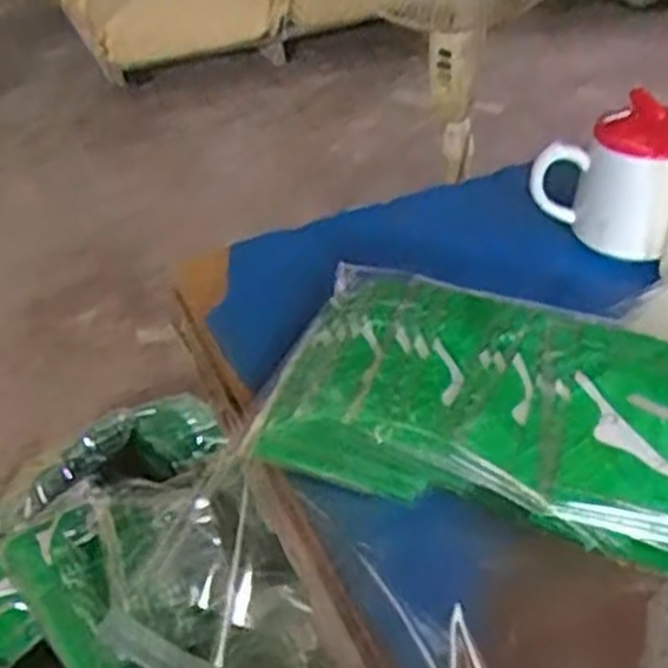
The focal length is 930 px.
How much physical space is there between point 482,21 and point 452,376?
2.759 feet

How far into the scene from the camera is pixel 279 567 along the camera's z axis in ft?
4.15

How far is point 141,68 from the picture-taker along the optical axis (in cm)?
246.3

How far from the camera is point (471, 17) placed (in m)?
1.22

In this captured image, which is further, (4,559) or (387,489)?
(4,559)

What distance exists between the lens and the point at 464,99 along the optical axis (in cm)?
131.2

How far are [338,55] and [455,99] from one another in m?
1.21

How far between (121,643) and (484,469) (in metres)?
0.89

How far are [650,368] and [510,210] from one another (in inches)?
9.24

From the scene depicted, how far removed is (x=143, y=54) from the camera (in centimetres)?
235.9

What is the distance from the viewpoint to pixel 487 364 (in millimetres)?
555

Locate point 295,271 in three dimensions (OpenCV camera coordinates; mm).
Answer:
(-30, -48, 718)

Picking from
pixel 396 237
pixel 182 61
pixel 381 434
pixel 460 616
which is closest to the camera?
pixel 460 616

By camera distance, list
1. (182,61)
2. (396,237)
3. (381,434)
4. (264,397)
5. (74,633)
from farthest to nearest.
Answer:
1. (182,61)
2. (74,633)
3. (396,237)
4. (264,397)
5. (381,434)

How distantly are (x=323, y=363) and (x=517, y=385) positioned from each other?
12.0cm

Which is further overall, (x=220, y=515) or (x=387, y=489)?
(x=220, y=515)

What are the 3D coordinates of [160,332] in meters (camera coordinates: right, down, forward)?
(-0.344, -0.002, 1.870)

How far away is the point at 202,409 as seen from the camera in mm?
1595

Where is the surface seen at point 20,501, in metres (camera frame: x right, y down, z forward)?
(-0.482, 0.258, 1.458)

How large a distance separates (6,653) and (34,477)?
29.5cm

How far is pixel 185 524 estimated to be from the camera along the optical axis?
1.30m

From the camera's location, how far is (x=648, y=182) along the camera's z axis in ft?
2.11
